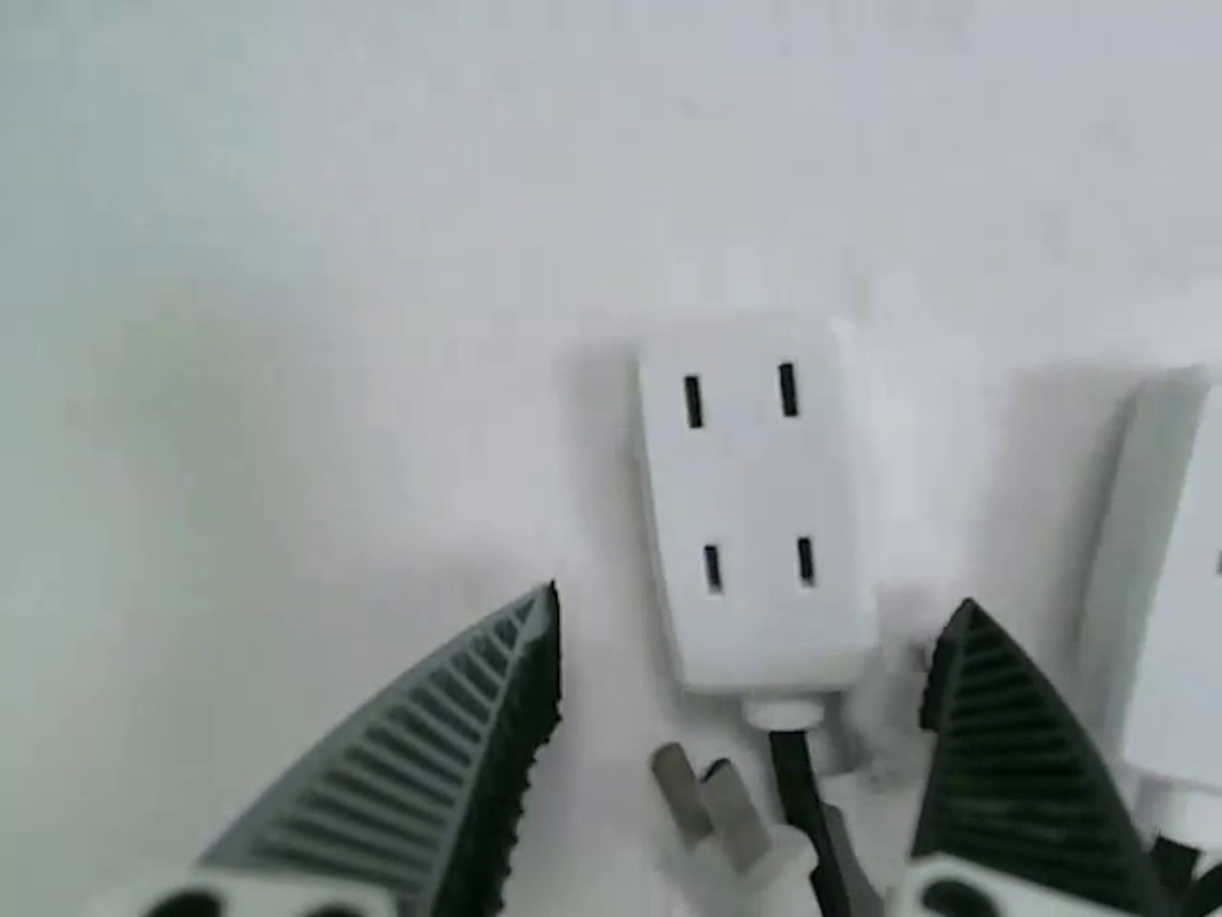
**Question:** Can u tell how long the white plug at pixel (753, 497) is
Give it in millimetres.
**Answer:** About 57 mm, I think.

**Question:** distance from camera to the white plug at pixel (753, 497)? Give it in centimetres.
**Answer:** Roughly 13.0 cm from the viewpoint.

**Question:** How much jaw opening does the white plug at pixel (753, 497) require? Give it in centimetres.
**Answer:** It's about 3.1 cm across.

